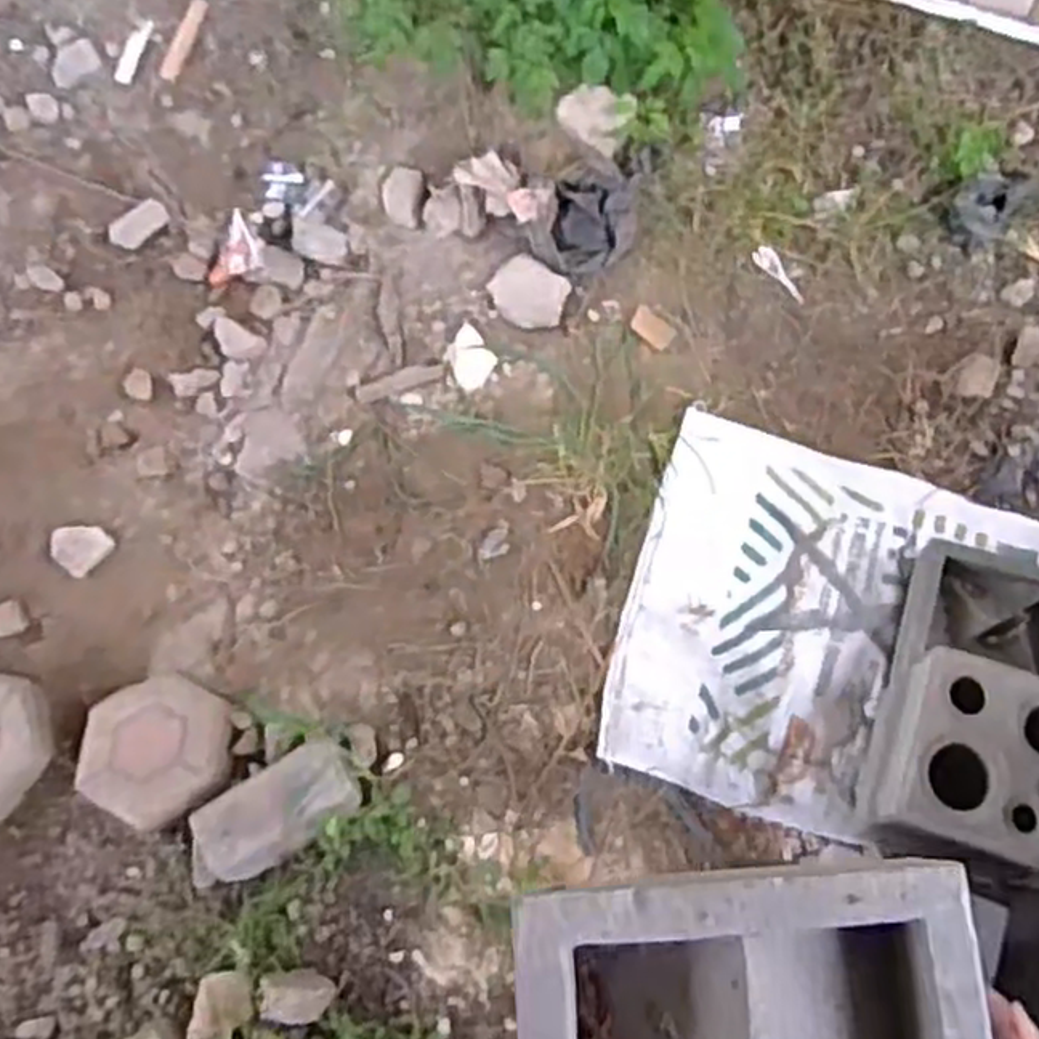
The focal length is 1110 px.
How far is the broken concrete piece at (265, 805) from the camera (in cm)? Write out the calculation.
Endpoints: (191, 865), (354, 766)
Actual size ≈ 25.5 cm
Size in the image = sqrt((354 - 191)^2 + (865 - 766)^2) = 191 px
Depth = focal length * actual size / size in the image = 1110 * 25.5 / 191 = 148.2 cm
